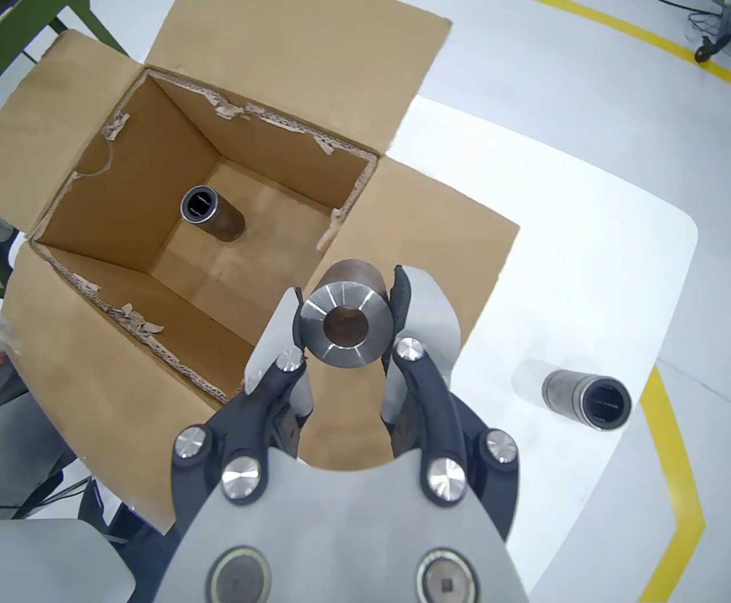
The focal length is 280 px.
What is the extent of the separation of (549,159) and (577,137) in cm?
103.7

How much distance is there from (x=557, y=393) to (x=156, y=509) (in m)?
0.387

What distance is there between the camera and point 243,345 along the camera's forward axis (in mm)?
341

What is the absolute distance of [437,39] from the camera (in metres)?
0.203

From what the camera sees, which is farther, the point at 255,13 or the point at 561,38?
the point at 561,38

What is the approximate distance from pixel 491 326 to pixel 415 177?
21.7 centimetres

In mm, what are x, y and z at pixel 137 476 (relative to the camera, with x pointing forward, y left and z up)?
(205, 174, -149)

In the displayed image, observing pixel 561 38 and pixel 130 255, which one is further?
pixel 561 38

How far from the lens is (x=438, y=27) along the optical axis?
20.2 cm

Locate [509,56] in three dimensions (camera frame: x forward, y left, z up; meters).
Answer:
(1.165, -0.725, 1.098)

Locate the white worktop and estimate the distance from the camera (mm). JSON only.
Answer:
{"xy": [563, 305], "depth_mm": 321}

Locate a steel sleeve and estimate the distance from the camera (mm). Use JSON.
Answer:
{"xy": [345, 332], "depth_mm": 103}

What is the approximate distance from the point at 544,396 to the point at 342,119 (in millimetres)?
362

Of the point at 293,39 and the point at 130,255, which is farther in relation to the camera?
the point at 130,255

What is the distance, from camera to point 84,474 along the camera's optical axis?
63.8 cm

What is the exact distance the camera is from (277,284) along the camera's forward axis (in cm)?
37.2

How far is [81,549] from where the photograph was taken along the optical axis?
28.5cm

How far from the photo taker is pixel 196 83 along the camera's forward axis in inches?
10.35

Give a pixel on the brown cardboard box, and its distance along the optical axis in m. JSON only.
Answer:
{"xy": [262, 262], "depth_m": 0.380}

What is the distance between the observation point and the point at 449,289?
19.3cm
